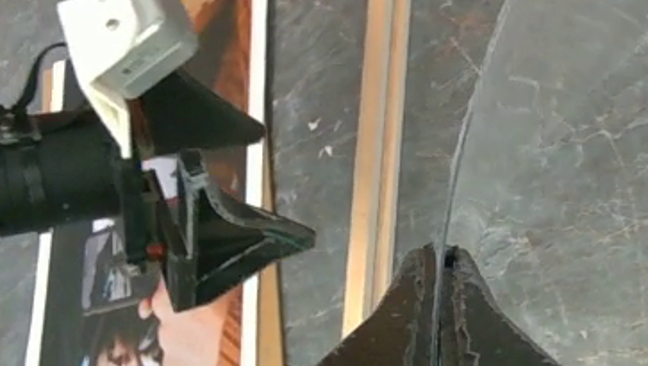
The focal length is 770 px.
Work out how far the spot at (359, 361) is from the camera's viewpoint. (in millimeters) 90 mm
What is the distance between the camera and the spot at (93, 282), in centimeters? 70.0 cm
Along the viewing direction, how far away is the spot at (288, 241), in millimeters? 434 mm
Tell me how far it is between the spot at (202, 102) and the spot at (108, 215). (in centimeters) 9.8 cm
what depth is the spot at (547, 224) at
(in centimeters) 41.2 cm
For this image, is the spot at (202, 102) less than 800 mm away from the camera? yes
